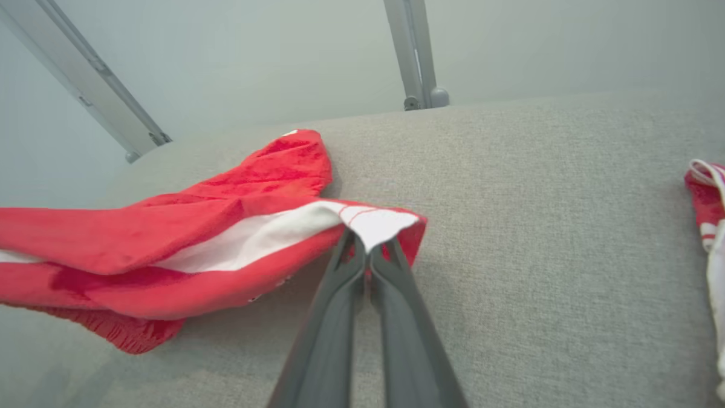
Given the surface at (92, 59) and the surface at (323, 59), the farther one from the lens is the surface at (92, 59).
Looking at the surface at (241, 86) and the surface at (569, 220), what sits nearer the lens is the surface at (569, 220).
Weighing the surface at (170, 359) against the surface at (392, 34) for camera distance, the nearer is the surface at (170, 359).
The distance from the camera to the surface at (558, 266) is 18.3 cm.
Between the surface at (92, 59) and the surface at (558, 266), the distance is 114.5 cm.
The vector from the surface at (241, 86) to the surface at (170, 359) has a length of 63.7 cm.
